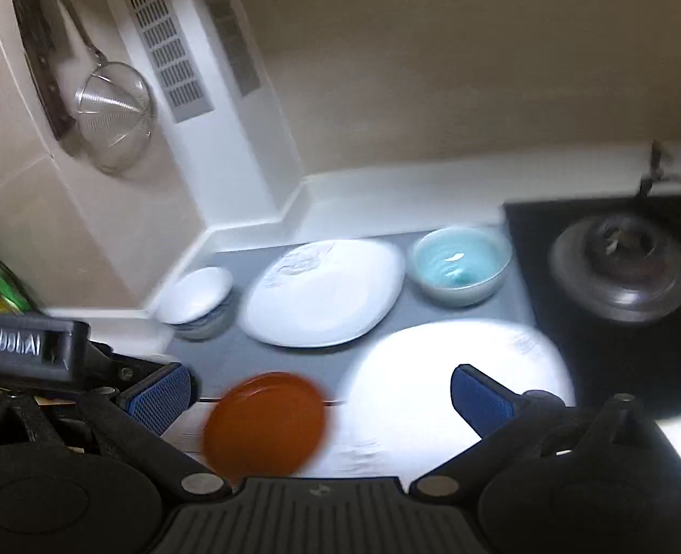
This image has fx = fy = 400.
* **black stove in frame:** true
